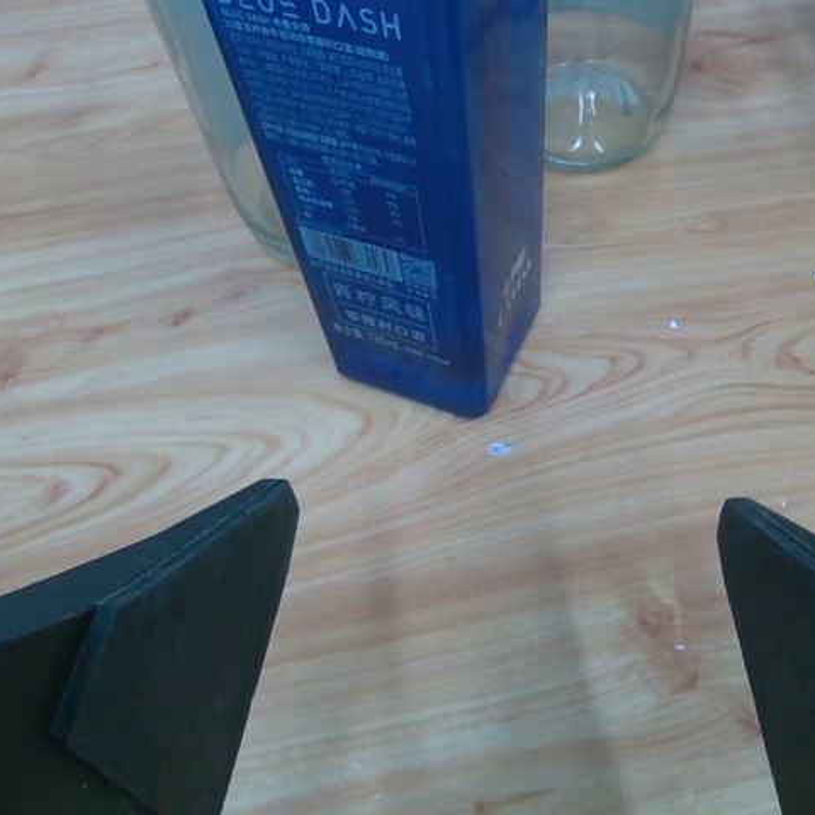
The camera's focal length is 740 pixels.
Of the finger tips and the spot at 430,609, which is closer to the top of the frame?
The finger tips are nearer the top of the frame than the spot at 430,609.
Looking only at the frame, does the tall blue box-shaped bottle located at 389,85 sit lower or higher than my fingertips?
In the frame, the tall blue box-shaped bottle located at 389,85 appears higher than the fingertips.
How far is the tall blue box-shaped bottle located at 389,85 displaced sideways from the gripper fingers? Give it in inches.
Close to 1.0 inches left.
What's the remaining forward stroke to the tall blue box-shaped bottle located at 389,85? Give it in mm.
Approx. 67 millimetres.
